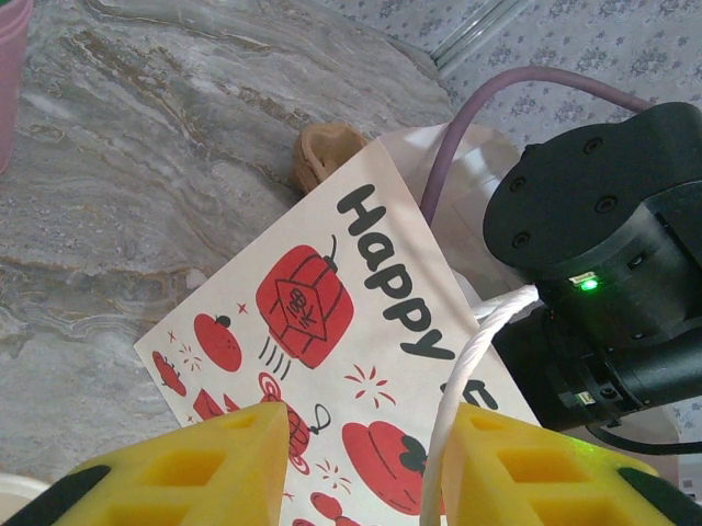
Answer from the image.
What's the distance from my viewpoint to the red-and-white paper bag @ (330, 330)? 18.7 centimetres
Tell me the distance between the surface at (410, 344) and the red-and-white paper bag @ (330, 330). 3.8 centimetres
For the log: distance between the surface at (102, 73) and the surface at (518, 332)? 40.6 centimetres
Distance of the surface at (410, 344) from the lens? 16.6 centimetres
